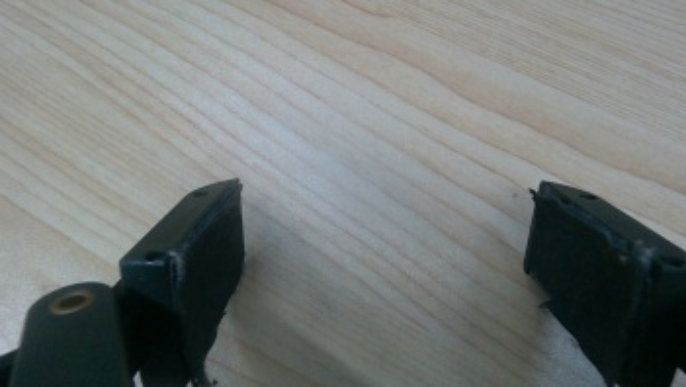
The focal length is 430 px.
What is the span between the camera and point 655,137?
0.489 ft

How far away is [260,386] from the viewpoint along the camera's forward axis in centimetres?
12.2

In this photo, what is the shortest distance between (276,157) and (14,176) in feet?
0.307

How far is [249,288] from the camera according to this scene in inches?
5.21

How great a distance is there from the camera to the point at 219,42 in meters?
0.171

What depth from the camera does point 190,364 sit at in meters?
0.075

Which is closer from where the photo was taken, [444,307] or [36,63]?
[444,307]

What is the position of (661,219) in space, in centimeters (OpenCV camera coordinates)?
(10.4, 0.9, 13.8)

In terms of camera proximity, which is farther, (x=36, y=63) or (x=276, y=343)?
(x=36, y=63)

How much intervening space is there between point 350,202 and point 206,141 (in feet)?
0.187

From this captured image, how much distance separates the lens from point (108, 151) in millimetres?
152

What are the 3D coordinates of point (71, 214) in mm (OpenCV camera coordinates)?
(-92, 7, 144)

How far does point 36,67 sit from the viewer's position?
168 mm

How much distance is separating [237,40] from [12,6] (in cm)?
10.3

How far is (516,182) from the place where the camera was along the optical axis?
0.469 feet

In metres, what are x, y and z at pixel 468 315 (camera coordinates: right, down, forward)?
(0.037, 0.037, 0.127)

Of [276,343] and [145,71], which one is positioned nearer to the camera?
[276,343]

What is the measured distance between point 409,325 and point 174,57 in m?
0.134

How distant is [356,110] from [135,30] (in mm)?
100

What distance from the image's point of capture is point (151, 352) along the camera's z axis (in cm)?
7.4
